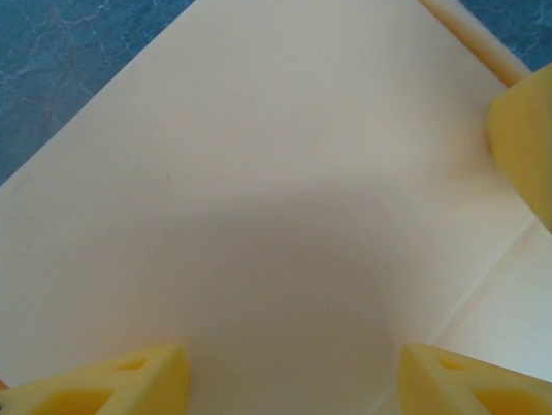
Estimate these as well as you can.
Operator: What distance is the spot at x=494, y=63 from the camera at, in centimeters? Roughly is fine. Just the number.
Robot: 15
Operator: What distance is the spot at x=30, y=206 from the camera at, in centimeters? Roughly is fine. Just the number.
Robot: 13
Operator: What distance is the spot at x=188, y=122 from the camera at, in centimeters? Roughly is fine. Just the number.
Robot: 14
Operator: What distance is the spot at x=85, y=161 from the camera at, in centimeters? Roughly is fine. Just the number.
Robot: 14
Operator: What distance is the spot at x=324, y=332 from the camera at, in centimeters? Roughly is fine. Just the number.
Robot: 13
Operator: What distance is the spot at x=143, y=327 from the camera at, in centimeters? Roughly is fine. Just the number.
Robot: 13
